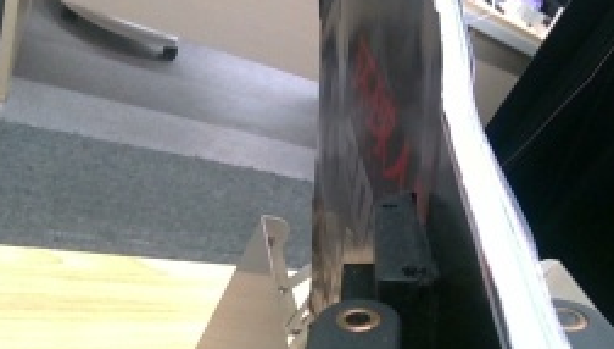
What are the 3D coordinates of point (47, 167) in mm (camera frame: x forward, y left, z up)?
(1414, 642, 15)

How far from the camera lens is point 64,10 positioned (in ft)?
6.616

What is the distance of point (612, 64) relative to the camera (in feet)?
4.648

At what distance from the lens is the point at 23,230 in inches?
48.72

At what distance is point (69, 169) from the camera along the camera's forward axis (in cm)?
143.9

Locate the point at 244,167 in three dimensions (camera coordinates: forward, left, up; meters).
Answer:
(1.767, 0.196, 0.022)

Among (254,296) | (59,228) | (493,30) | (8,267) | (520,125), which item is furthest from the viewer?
(493,30)

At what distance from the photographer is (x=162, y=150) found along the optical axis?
165.5cm

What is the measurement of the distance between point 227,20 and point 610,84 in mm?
1104

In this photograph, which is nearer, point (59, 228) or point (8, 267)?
point (8, 267)

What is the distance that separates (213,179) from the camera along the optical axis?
164.4 centimetres

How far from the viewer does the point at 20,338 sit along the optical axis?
39.4 cm

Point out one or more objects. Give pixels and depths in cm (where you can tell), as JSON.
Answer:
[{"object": "rack", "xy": [247, 316], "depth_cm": 33.1}, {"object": "magazine", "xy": [391, 142]}]

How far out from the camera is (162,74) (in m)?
1.977

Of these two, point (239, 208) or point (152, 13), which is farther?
point (239, 208)

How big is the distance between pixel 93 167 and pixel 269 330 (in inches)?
51.20

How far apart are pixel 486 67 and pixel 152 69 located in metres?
1.176

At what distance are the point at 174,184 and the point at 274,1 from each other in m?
0.580
